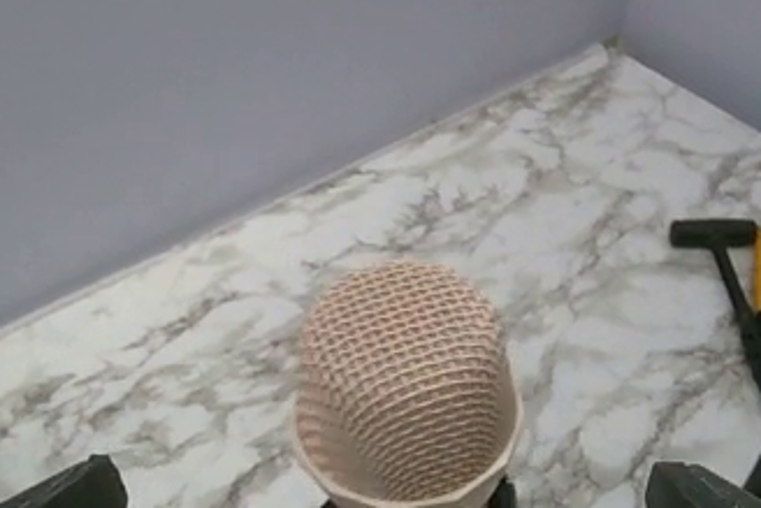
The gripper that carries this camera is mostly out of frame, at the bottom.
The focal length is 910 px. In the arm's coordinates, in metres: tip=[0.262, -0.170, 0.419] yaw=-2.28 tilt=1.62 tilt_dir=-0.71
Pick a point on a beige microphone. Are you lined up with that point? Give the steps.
Beige microphone: at (404, 388)
Spot straight below the gripper: below the picture
Offset right in the picture ≈ 0.003 m
Offset up in the picture ≈ 0.026 m
Picture right, in the arm's axes = (cos(yaw), sin(yaw)) = (cos(-2.28), sin(-2.28)) = (-0.651, -0.759)
Picture up, in the arm's axes = (-sin(yaw), cos(yaw)) = (0.759, -0.651)
Move = offset right × picture right + offset up × picture up = 0.003 × (-0.651, -0.759) + 0.026 × (0.759, -0.651) = (0.018, -0.019) m
Target = tip + move = (0.262, -0.170) + (0.018, -0.019) = (0.280, -0.189) m
Distance to move = √(0.018² + (-0.019)²) = 0.026 m
Lined up (within 0.02 m)? 0.026 ≥ 0.02, so no
